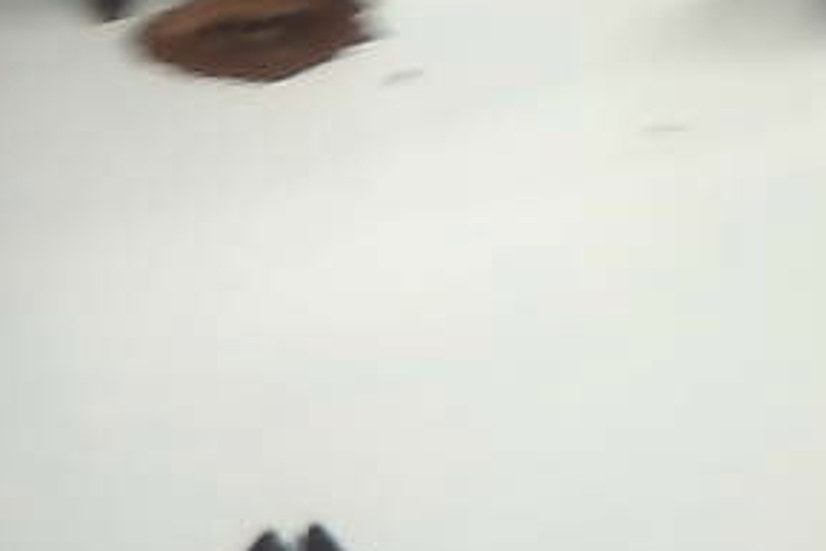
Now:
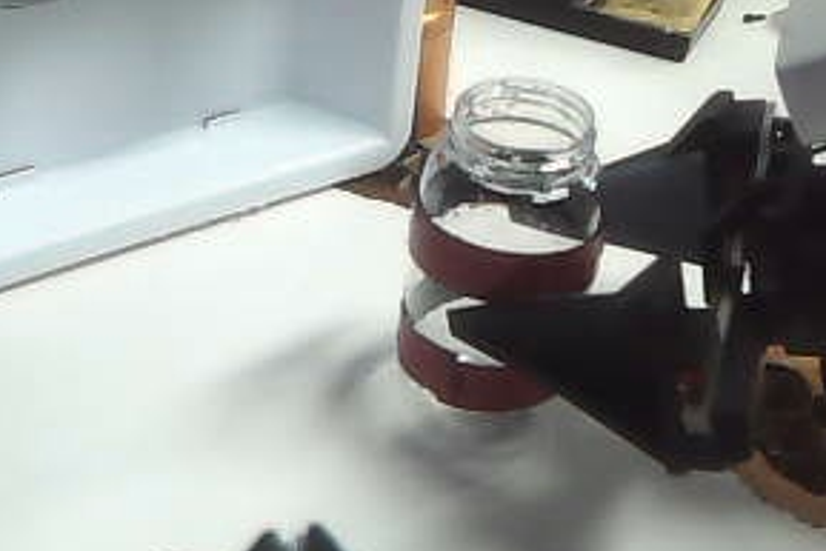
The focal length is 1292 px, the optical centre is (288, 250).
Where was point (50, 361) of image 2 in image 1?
[513, 1]
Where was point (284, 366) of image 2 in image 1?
out of view
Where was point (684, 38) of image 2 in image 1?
out of view
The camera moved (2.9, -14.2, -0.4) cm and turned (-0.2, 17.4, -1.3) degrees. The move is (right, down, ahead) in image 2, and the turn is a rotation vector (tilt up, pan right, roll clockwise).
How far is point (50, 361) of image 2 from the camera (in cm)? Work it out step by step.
In image 1: (513, 1)
Lens distortion: small
With the camera's turn undone = (513, 1) rotated by (0.2, -17.4, 1.3) degrees = (123, -1)
Disparity in y = -1 - 361 = -362 px
Pixels from centre = -1 - 250 = -251 px
Depth = (focal length * move down - pixels from centre * move ahead) / disparity = (1292 * (-14.2) - (-251) * (-0.4)) / (-362) = (-18346.4 - 100.4) / (-362) = -18446.8 / (-362) = 51.0 cm
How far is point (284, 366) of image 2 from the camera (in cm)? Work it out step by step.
In image 1: out of view, so can't triangulate
Depth by eye: about 50.8 cm
